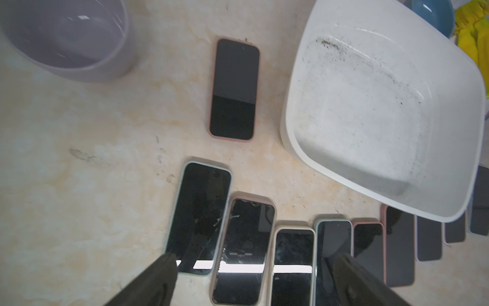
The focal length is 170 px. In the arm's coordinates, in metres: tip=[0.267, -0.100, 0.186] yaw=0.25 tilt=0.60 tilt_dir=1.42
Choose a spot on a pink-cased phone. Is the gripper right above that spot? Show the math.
Pink-cased phone: at (223, 37)
Where the gripper would land: (221, 205)
Error right in the picture ≈ 0.002 m
Error up in the picture ≈ 0.247 m
Picture right, in the arm's axes = (cos(yaw), sin(yaw)) = (cos(0.25), sin(0.25)) = (0.969, 0.247)
Picture up, in the arm's axes = (-sin(yaw), cos(yaw)) = (-0.247, 0.969)
Move = error right × picture right + error up × picture up = 0.002 × (0.969, 0.247) + 0.247 × (-0.247, 0.969) = (-0.059, 0.240) m
Goal = tip + move = (0.267, -0.100) + (-0.059, 0.240) = (0.208, 0.140) m
Distance to move = √((-0.059)² + 0.240²) = 0.247 m
Lined up (within 0.02 m)? 0.247 ≥ 0.02, so no
